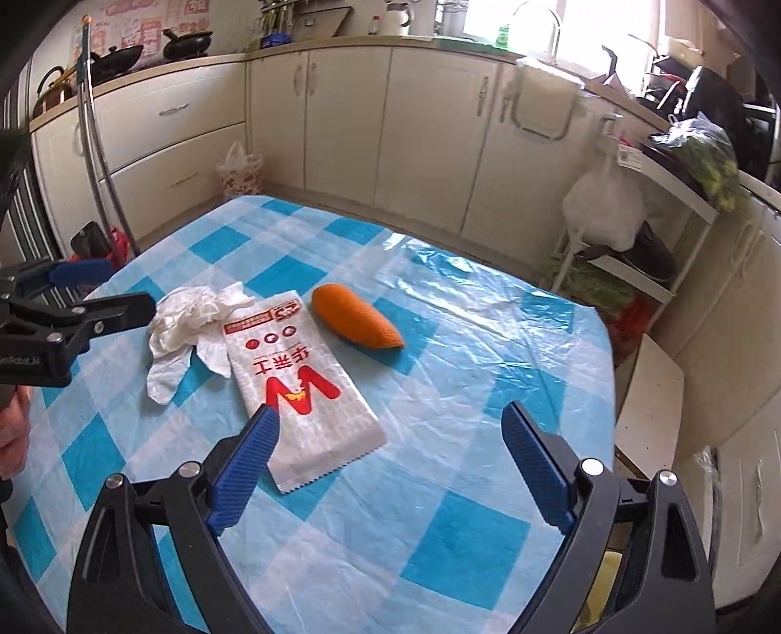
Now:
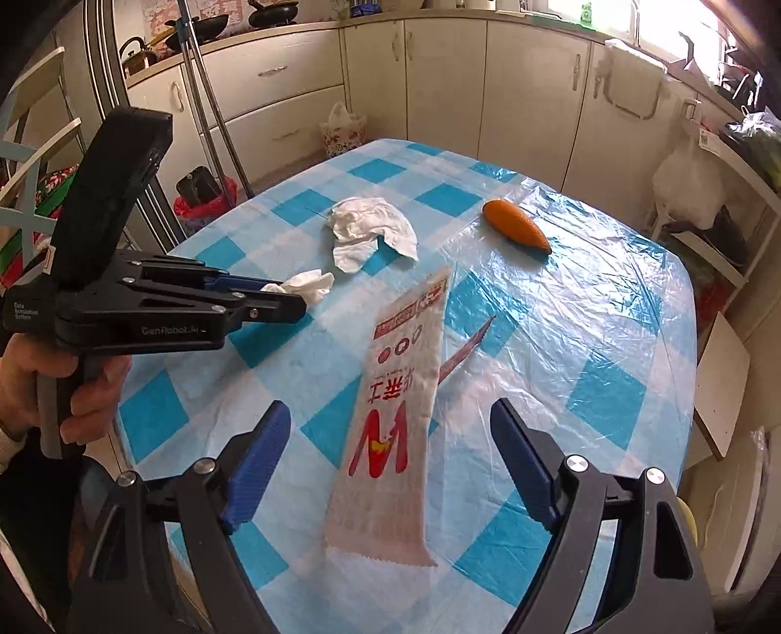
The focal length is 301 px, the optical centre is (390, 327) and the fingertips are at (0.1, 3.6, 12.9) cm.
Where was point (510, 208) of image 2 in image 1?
[344, 296]
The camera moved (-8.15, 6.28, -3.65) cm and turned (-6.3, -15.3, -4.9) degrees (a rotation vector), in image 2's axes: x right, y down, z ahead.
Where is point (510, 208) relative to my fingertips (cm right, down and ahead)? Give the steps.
Match in image 1: (344, 296)
Lens distortion: too large to triangulate
Estimated depth ≈ 24.9 cm
Right of the camera ≈ 11.2 cm
Down from the camera ≈ -11.1 cm
Offset = (right, down, depth) − fingertips = (11.2, -11.1, 24.9) − (0.1, 3.6, 12.9) = (11.1, -14.7, 12.0) cm
Is that point where the fingertips would close? no
